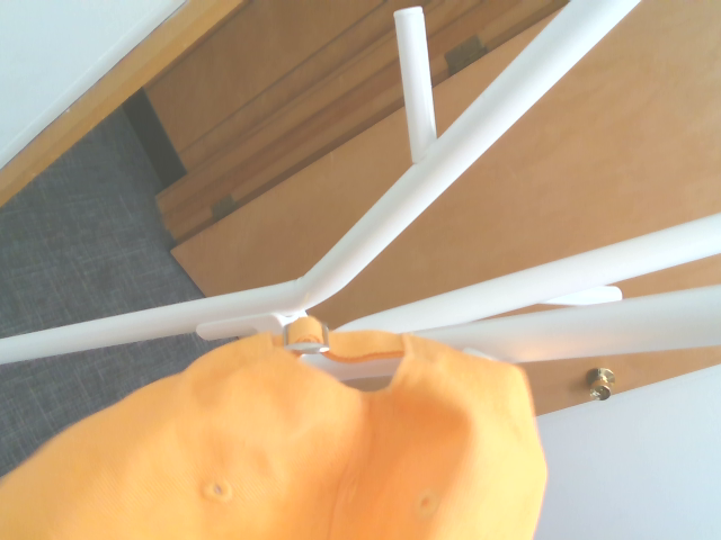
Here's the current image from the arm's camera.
Is pixel (496, 200) at less than 0.92 meters from the camera?

No

Any idea how far pixel (681, 441) is from pixel (286, 190), in meters? No need to be exact. Tell me briefly.

Somewhere around 1.0 meters.

What depth would a depth sensor at the camera report for pixel (256, 275), in meters? No need to be exact. Tell me briefly.

Somewhere near 1.7 meters.

